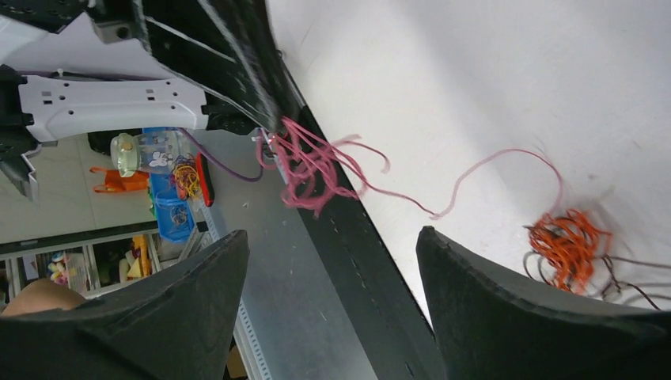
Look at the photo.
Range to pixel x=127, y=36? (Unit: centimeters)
approximately 17.1 cm

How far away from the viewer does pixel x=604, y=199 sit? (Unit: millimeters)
approximately 273 mm

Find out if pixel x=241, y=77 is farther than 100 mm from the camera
yep

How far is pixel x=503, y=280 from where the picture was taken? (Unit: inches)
approximately 3.4 in

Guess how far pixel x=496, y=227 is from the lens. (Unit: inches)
approximately 13.4 in

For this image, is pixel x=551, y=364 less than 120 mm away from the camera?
yep

